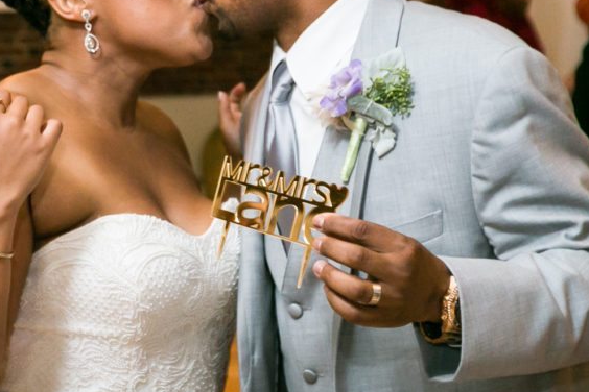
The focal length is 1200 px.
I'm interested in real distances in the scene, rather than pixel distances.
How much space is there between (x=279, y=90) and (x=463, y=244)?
16.4 inches

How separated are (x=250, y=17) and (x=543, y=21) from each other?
594 cm

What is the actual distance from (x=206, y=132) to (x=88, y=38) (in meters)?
7.06

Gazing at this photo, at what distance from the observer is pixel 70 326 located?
1976 mm

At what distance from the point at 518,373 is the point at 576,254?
0.19 m

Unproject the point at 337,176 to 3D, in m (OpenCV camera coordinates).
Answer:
(0.06, -0.03, 1.80)

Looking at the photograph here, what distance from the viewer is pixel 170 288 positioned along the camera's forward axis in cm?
201

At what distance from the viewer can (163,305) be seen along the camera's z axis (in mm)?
2007

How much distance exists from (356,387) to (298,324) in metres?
0.13

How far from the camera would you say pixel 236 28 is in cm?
201

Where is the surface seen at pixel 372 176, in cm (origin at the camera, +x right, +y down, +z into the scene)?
(11, -3, 178)

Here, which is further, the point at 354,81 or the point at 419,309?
the point at 354,81

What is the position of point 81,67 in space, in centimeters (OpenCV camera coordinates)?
(-39, -24, 218)

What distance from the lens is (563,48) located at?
24.8 ft

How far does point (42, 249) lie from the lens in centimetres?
197

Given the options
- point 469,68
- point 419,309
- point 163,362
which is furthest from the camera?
point 163,362

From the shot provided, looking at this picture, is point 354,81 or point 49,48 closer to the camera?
point 354,81

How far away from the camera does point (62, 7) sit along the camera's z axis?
2145 mm

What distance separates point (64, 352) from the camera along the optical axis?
1983 millimetres

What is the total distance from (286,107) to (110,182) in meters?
0.34

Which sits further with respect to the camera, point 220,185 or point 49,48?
point 49,48

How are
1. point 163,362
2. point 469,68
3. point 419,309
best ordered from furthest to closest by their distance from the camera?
point 163,362, point 469,68, point 419,309

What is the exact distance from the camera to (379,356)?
1819 mm
